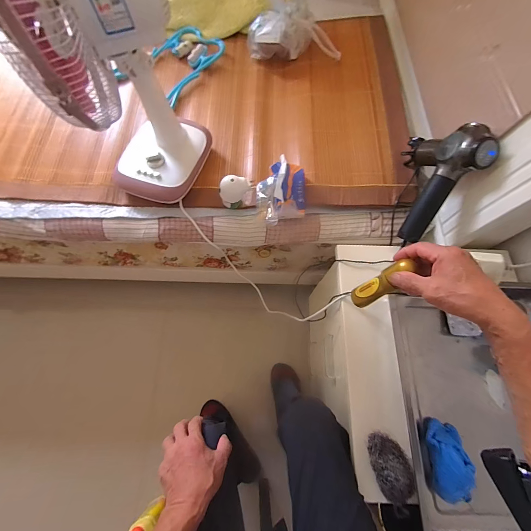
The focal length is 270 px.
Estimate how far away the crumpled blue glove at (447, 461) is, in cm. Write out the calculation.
Endpoints: (445, 422), (457, 504)
True size ≈ 14.1 cm
Apparent size = √((457 − 445)² + (504 − 422)²) = 83 px
Distance = focal length × true size / apparent size = 270 × 14.1 / 83 = 45.9 cm
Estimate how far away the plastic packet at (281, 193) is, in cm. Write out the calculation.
Endpoints: (281, 155), (280, 219)
True size ≈ 15.8 cm
Apparent size = √((281 − 280)² + (219 − 155)²) = 64 px
Distance = focal length × true size / apparent size = 270 × 15.8 / 64 = 66.7 cm
